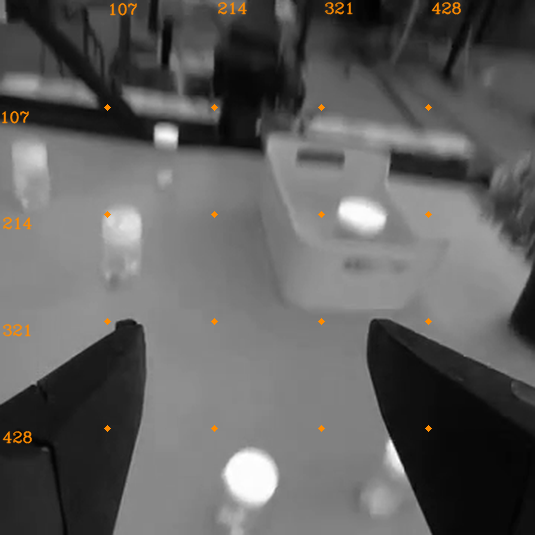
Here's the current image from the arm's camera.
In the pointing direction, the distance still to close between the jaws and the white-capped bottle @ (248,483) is 3.3 inches.
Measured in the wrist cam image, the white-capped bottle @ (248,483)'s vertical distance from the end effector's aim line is 4.9 inches down.
